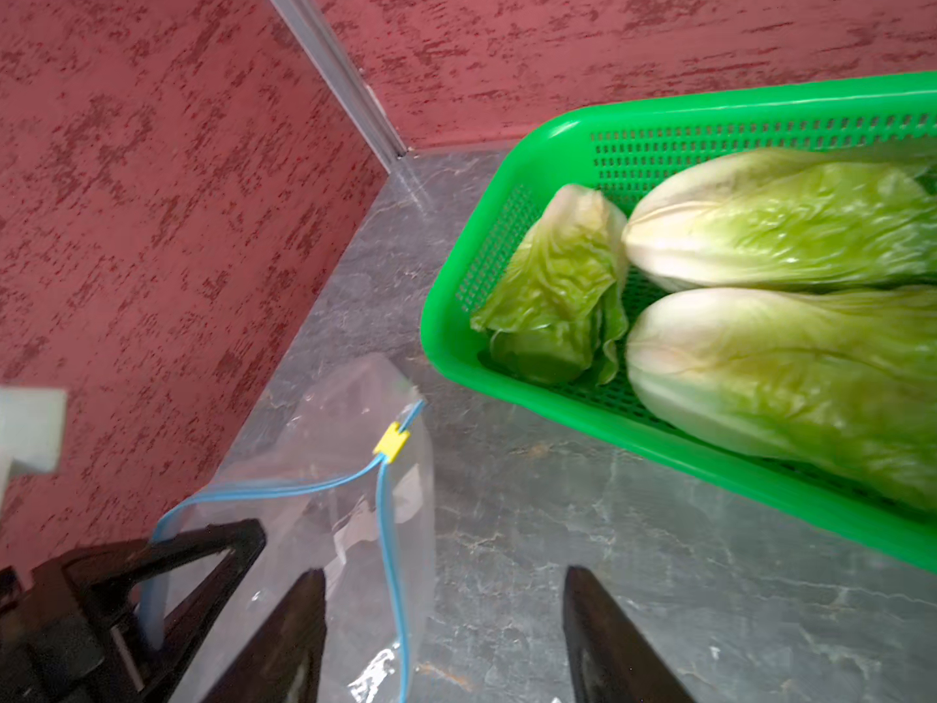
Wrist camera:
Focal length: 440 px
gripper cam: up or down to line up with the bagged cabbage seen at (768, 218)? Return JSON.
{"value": "up"}
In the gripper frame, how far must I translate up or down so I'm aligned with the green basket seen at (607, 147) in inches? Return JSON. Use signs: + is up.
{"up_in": 2.4}
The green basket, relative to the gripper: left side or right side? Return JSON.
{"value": "right"}
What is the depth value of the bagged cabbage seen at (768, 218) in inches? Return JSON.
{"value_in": 10.6}
